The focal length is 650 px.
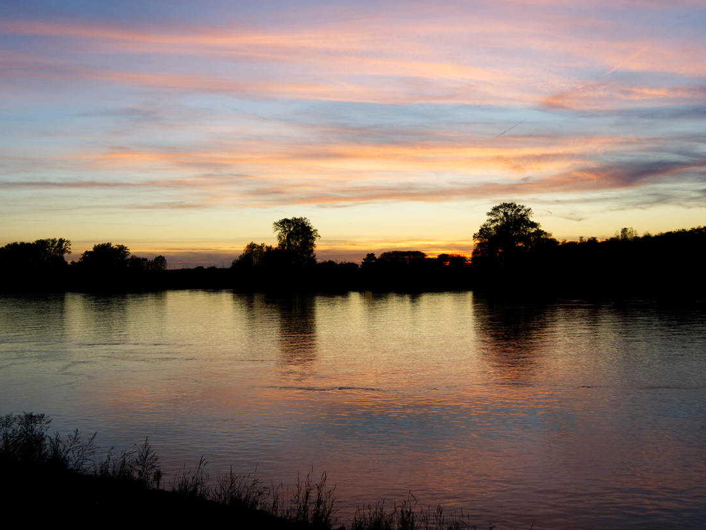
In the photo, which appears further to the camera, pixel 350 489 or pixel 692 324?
pixel 692 324

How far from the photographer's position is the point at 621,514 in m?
17.0

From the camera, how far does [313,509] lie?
16.8 meters

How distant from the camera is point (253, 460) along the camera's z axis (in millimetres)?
22820

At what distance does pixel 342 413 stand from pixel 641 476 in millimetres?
14567

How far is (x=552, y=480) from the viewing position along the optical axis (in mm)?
20218

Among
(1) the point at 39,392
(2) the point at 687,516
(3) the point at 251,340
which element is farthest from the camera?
(3) the point at 251,340

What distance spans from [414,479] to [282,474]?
419cm

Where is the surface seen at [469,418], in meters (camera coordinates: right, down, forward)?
(5.40, 7.10, 30.02)

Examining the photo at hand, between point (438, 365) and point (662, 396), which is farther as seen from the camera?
point (438, 365)

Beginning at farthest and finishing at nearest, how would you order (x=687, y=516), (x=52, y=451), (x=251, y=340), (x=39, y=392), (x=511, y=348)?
(x=251, y=340) > (x=511, y=348) > (x=39, y=392) > (x=52, y=451) > (x=687, y=516)

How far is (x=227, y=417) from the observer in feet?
99.7

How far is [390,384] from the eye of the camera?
4075 cm

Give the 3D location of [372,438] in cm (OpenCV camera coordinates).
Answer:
(81, 700, 2632)

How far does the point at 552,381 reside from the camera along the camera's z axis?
40.2 meters

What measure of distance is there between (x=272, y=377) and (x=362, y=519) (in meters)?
29.9

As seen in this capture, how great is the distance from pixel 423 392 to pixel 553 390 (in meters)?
7.44

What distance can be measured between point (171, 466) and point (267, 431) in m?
6.32

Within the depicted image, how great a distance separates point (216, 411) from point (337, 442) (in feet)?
28.7

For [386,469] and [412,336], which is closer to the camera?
[386,469]

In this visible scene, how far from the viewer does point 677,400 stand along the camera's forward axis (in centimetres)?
3300

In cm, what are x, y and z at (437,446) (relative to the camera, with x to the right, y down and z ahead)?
(324, 694, 2489)

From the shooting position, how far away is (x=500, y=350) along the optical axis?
5674 centimetres
